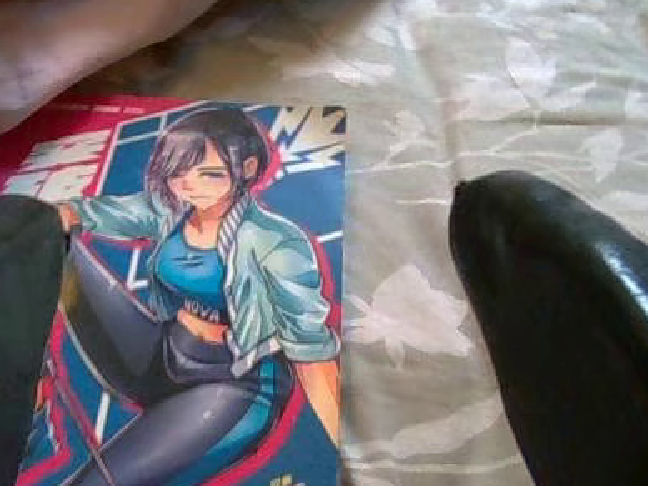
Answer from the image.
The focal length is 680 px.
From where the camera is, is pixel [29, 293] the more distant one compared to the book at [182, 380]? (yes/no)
No.
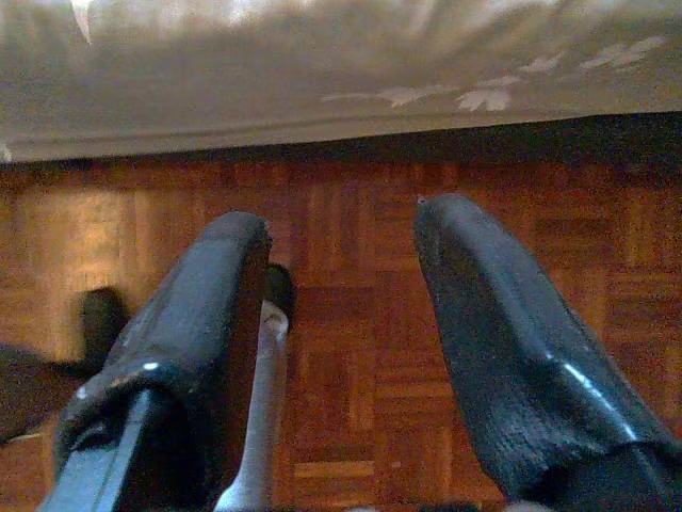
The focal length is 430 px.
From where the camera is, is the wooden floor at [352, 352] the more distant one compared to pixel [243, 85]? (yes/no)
Yes.
